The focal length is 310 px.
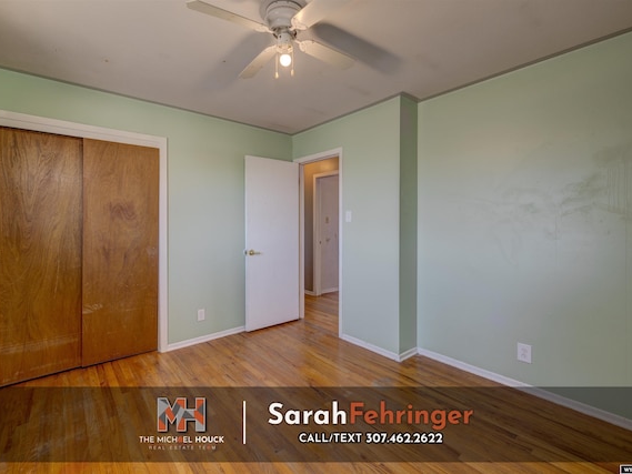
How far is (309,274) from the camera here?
5503 millimetres

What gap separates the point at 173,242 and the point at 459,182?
266 cm

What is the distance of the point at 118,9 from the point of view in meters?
1.58

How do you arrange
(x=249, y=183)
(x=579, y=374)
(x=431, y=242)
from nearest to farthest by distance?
1. (x=579, y=374)
2. (x=431, y=242)
3. (x=249, y=183)

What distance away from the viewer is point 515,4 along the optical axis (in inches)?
64.1

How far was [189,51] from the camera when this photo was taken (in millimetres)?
1977

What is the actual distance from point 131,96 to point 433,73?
2.53 meters

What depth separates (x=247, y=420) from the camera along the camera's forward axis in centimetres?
192

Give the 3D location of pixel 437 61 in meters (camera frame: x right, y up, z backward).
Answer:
(0.84, 1.23, -2.18)

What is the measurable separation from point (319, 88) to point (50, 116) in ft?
6.95

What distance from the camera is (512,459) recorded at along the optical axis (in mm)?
1644

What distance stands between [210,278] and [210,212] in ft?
2.27

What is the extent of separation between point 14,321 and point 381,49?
3.26 metres

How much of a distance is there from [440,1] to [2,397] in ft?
12.0

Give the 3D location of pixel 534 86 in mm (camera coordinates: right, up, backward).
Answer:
(1538, 1065, -2227)

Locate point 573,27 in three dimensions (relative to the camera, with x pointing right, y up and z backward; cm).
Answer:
(147, 120, -182)

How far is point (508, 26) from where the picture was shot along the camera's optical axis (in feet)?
5.90

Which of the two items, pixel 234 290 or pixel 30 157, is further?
pixel 234 290

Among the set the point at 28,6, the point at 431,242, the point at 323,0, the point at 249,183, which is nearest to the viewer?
the point at 323,0

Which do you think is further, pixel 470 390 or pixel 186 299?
pixel 186 299

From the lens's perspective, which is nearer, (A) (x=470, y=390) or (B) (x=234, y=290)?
(A) (x=470, y=390)

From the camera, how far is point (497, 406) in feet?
6.91

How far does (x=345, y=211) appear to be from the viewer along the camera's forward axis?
3.25 metres
